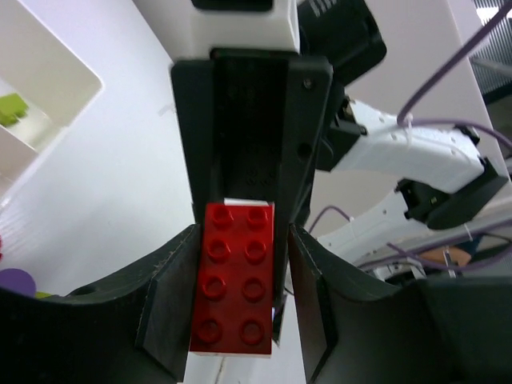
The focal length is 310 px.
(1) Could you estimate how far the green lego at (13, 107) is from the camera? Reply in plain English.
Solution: The camera sees the green lego at (13, 107) at a depth of 0.329 m.
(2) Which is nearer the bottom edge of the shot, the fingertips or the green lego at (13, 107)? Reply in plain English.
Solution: The fingertips are nearer the bottom of the shot than the green lego at (13, 107).
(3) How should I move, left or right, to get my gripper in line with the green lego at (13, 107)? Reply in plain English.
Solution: To bring the tool in line with the green lego at (13, 107), nudge it left.
